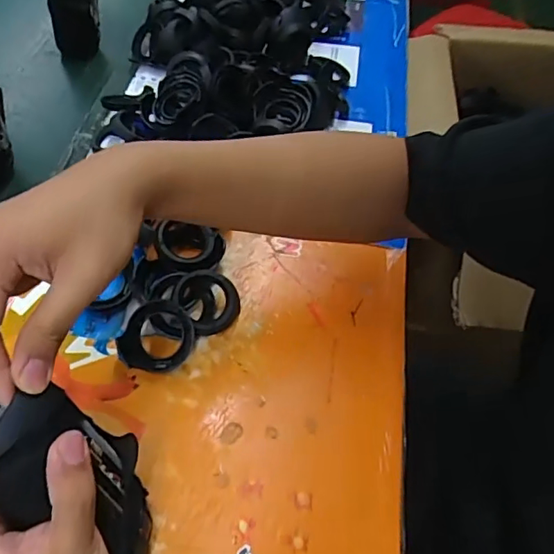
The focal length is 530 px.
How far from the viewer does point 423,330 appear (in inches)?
38.57

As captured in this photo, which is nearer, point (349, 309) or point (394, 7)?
point (349, 309)

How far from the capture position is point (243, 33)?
2.300ft

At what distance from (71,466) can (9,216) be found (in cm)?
13.7

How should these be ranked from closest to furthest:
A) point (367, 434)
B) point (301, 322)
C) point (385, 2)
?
point (367, 434) → point (301, 322) → point (385, 2)

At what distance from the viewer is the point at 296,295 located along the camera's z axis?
527mm

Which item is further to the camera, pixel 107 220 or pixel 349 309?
pixel 349 309

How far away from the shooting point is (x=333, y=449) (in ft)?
1.454

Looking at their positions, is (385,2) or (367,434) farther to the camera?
(385,2)

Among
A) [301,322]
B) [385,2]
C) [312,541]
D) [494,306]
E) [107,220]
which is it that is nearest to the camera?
[107,220]

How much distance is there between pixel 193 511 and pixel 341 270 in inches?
10.44

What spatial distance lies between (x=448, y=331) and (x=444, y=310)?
3.6 centimetres

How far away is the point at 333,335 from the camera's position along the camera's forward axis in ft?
1.653

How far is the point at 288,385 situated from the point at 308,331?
58 millimetres

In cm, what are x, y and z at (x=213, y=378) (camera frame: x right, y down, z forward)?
(-5.7, 8.9, 46.5)

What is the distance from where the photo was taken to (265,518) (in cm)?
40.7

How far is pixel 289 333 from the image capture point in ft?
1.651

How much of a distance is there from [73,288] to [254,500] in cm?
23.1

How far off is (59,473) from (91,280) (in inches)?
4.02

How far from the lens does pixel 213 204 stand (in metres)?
0.355

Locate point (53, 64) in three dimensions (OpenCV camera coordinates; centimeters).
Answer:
(-33.6, -31.8, 75.0)

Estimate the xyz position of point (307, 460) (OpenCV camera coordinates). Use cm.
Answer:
(2.3, 14.6, 43.6)

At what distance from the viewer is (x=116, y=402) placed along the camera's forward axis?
0.444 metres
